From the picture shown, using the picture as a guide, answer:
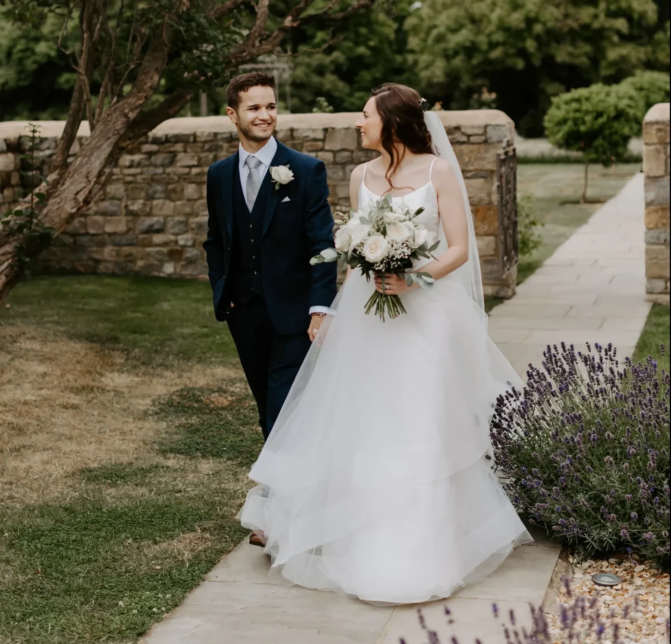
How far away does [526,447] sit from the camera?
4.34 meters

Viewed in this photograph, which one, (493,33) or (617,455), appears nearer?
(617,455)

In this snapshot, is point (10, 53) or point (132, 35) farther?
point (10, 53)

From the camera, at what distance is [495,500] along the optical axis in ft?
13.5

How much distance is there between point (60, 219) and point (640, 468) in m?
5.26

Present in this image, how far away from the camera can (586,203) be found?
21281 mm

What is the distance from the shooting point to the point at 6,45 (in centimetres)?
2577

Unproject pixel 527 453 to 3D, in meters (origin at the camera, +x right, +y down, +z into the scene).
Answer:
(0.82, 0.56, 4.33)

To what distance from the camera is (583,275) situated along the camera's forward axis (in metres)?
12.2

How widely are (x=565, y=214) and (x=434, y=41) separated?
20.3 meters

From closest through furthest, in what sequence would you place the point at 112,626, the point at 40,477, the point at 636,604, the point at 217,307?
the point at 636,604, the point at 112,626, the point at 217,307, the point at 40,477

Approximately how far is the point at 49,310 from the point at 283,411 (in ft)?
21.6

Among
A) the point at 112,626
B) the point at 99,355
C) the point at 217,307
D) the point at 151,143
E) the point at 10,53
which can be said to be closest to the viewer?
the point at 112,626

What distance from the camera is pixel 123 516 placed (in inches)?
192

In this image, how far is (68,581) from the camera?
4.11 m

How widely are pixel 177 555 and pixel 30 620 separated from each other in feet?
2.50

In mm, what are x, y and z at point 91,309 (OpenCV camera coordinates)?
(-2474, -132, 10344)

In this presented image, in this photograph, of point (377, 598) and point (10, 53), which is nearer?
point (377, 598)

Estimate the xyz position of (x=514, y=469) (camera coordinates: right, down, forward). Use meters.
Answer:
(0.76, 0.62, 4.31)

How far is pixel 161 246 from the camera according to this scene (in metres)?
12.3

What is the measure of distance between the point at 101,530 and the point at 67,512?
0.35 m

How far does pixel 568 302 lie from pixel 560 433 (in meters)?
6.44

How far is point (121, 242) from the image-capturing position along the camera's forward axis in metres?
12.4
